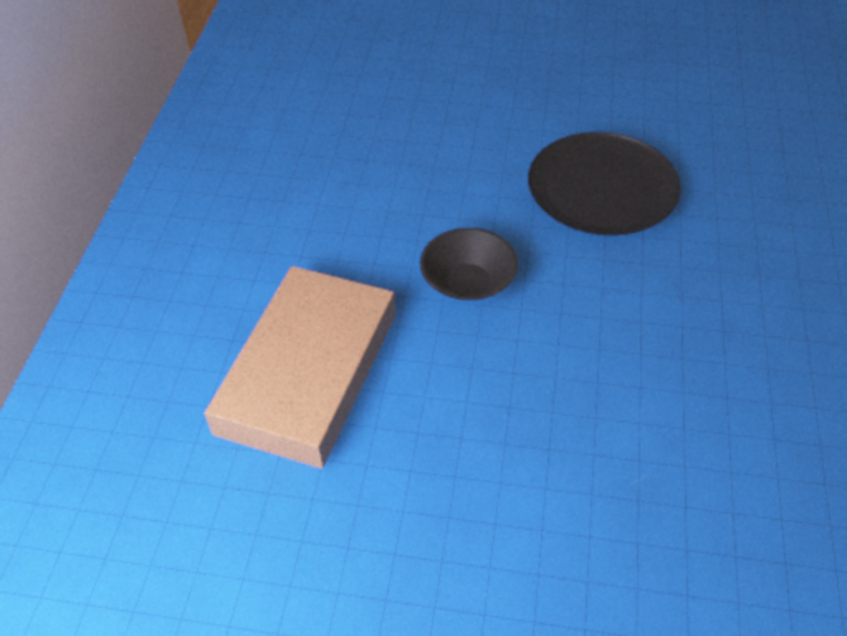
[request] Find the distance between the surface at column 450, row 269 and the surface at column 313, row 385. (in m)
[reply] Roughly 0.19m
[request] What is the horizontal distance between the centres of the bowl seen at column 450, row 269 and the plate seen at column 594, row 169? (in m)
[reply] Roughly 0.19m
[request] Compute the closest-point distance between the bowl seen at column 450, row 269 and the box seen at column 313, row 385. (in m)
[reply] Roughly 0.03m
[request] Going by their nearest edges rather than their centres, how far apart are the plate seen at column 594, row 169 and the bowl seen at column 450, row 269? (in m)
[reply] Roughly 0.07m
